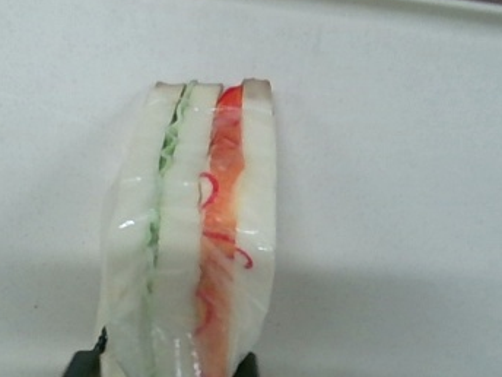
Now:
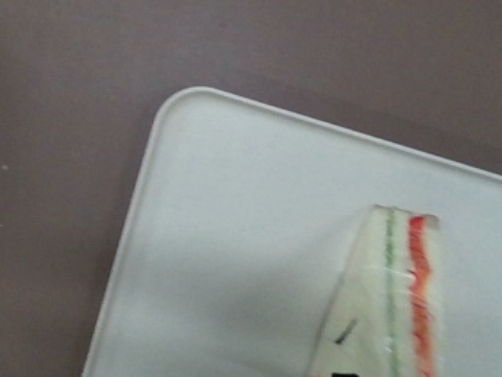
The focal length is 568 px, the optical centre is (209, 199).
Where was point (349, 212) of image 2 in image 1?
[109, 103]
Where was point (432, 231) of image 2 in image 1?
[258, 105]
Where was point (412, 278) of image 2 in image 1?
[207, 189]
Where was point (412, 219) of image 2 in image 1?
[222, 95]
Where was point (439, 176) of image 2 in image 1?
[259, 9]
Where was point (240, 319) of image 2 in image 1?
out of view
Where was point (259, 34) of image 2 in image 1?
out of view
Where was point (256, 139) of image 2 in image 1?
out of view
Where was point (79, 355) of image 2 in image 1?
out of view
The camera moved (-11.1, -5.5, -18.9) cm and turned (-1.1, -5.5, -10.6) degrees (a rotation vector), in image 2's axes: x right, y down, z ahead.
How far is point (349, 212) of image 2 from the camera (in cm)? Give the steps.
Match in image 1: (109, 103)
Lens distortion: small
Without the rotation = (109, 103) rotated by (1.1, 5.5, 10.6) degrees = (184, 81)
Parallax in x = 184 - 349 = -165 px
Pixels from centre = 184 - 209 = -25 px
Depth = (focal length × move right - pixels from centre × move ahead) / parallax = (568 × (-11.1) - (-25) × (-18.9)) / (-165) = (-6304.8 - 472.5) / (-165) = -6777.3 / (-165) = 41.1 cm
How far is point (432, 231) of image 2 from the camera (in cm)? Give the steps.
Match in image 1: (258, 105)
Lens distortion: small
Without the rotation = (258, 105) rotated by (1.1, 5.5, 10.6) degrees = (331, 108)
Parallax in y = 108 - 231 = -123 px
Pixels from centre = 108 - 199 = -91 px
Depth = (focal length × move down - pixels from centre × move ahead) / parallax = (568 × (-5.5) - (-91) × (-18.9)) / (-123) = (-3124 - 1719.9) / (-123) = -4843.9 / (-123) = 39.4 cm
